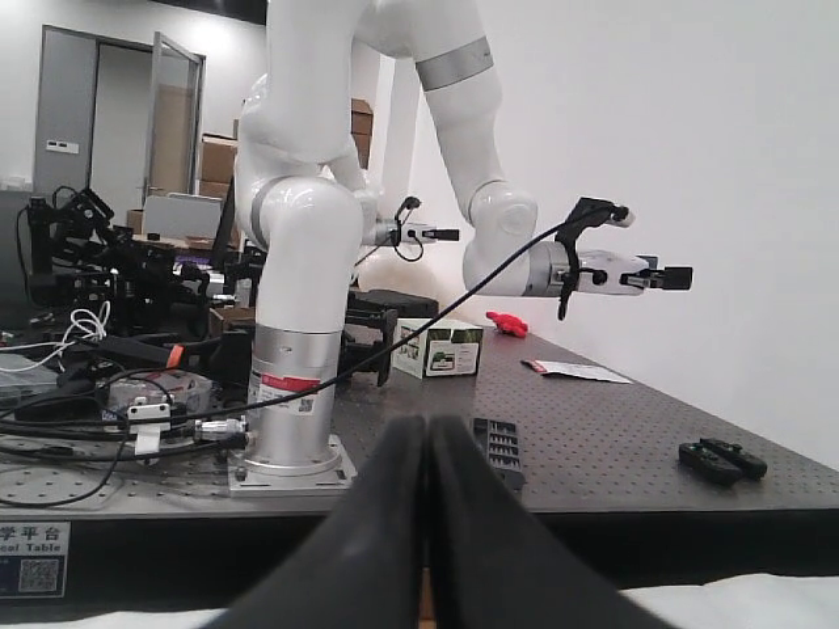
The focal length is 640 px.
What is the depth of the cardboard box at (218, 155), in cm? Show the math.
True size ~ 29.5 cm
Endpoints: (214, 181), (221, 137)
Size in the image = sqrt((221 - 214)**2 + (181 - 137)**2) = 45 px
Distance from the camera = focal length * true size / size in the image = 640 * 29.5 / 45 = 419.6 cm
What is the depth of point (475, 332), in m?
1.245
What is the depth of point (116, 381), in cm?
73.3
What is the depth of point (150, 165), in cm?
496.7
